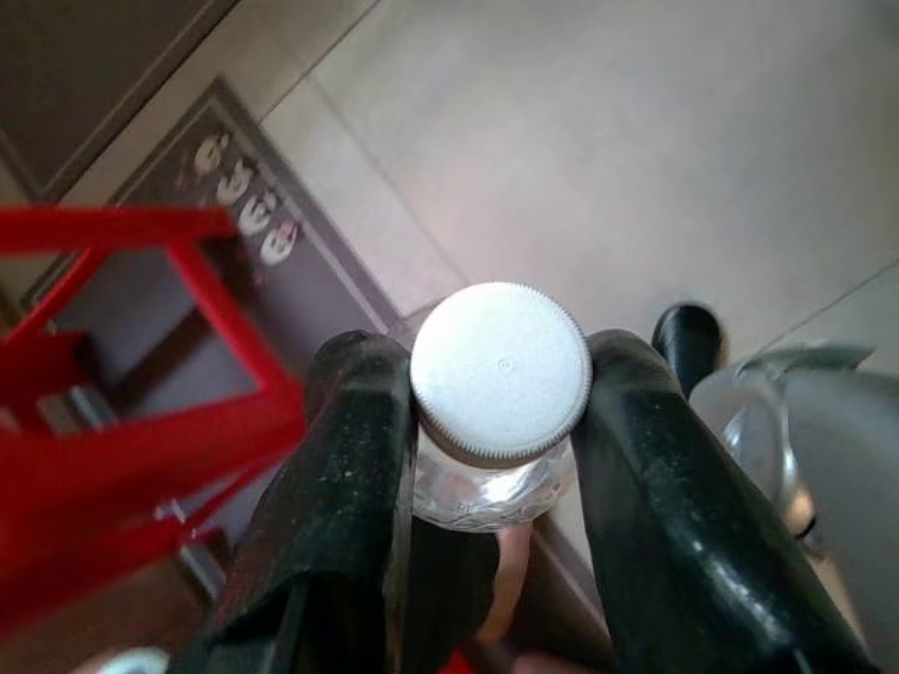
Query: To grab the red plastic stool at <82, 494> from the side while staying clear of the white cap at <500, 357>, approach from its right or left side, camera's view?
Result: Left
Query: The arm nudges the white cap at <500, 357> directly toward the red plastic stool at <82, 494>. In which image direction does the white cap at <500, 357> move, left or right?
Result: Left
Query: Would the red plastic stool at <82, 494> lead if the white cap at <500, 357> and the red plastic stool at <82, 494> got reeled in toward the camera together?
Result: No
Query: Treating the image as a 2D array with row 0 at the bottom, is the red plastic stool at <82, 494> in a lower-numbered row than the white cap at <500, 357>?
Result: Yes
